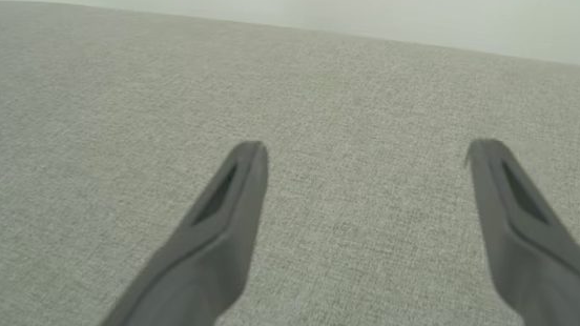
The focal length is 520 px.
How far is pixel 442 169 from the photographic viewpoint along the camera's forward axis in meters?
0.26

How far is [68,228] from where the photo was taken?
0.25 metres

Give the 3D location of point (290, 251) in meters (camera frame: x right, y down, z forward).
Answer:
(0.001, 0.038, 0.228)

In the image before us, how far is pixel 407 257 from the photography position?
0.22 meters

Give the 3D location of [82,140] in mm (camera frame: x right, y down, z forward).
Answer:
(-117, -14, 310)

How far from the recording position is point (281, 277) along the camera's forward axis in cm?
21.9

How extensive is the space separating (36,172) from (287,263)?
6.02 inches

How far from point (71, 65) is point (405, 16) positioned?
325mm

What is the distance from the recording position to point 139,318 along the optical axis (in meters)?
0.07

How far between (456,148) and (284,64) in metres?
0.15

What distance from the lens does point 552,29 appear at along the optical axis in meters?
0.47

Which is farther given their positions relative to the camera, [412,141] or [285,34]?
[285,34]

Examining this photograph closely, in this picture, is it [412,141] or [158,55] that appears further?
[158,55]

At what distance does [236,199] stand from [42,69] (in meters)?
0.35

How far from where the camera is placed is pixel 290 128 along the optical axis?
0.30 metres

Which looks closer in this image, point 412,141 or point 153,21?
point 412,141

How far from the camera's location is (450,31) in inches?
20.50

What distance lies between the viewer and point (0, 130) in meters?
0.33

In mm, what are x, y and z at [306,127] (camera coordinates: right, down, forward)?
(10, -20, 298)

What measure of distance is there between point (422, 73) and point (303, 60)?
0.09m

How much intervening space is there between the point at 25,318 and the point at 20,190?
0.08 m
